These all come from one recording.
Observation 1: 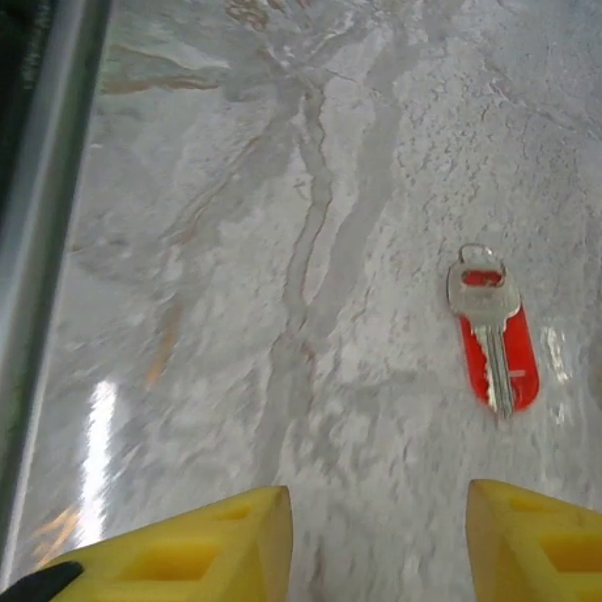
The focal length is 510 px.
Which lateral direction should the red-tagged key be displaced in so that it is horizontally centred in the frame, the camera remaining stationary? left
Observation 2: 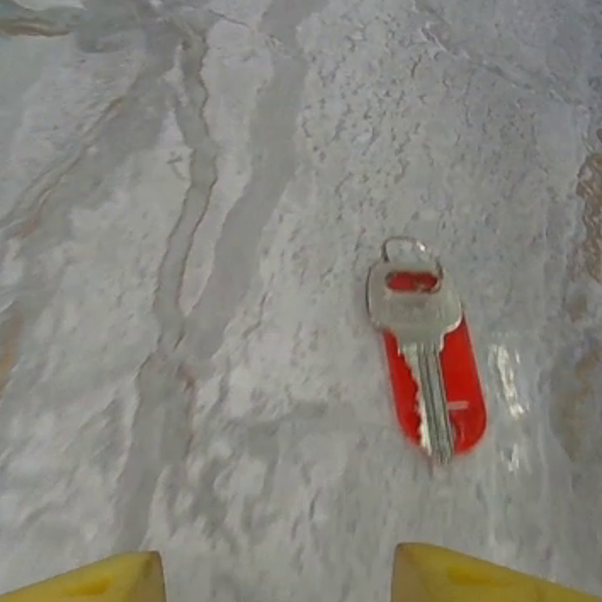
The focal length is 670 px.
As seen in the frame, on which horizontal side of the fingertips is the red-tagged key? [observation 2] right
